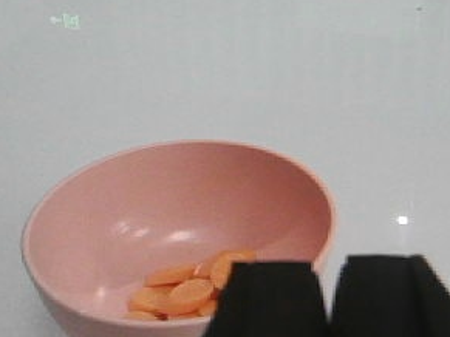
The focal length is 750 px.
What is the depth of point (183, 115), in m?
0.529
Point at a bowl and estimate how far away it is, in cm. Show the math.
Position in the image: (152, 207)
Opposite edges: (58, 321), (285, 158)
Size in the image = √((285 − 58)² + (321 − 158)²) = 279 px
Actual size ≈ 13.2 cm
Distance from the camera = focal length × actual size / size in the image = 750 × 13.2 / 279 = 35.5 cm
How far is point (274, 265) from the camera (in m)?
0.112
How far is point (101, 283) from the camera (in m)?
0.359
